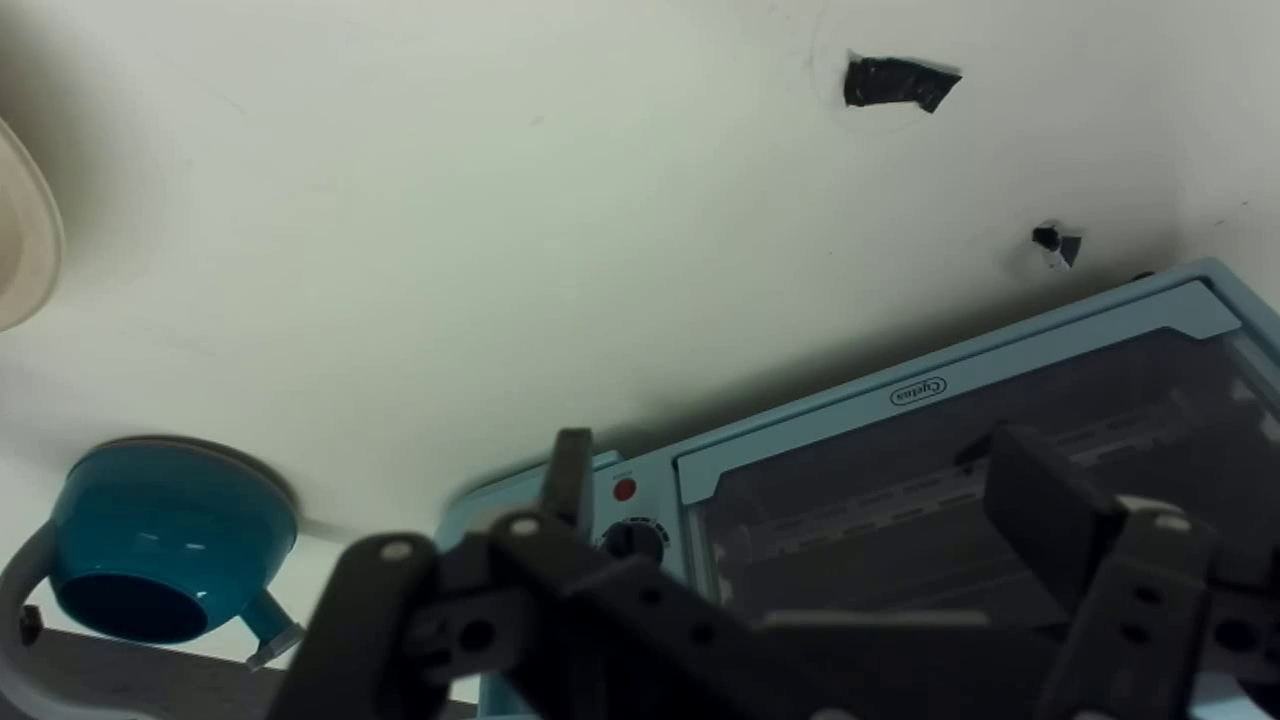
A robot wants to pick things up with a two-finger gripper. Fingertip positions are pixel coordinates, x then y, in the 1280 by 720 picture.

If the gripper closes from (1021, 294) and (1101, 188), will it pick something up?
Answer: Yes

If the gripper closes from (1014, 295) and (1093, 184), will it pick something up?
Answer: Yes

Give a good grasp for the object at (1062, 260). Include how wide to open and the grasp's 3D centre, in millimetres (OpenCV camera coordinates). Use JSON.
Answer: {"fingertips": [[1015, 265], [1095, 213]], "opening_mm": 38, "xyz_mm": [188, -56, 335]}

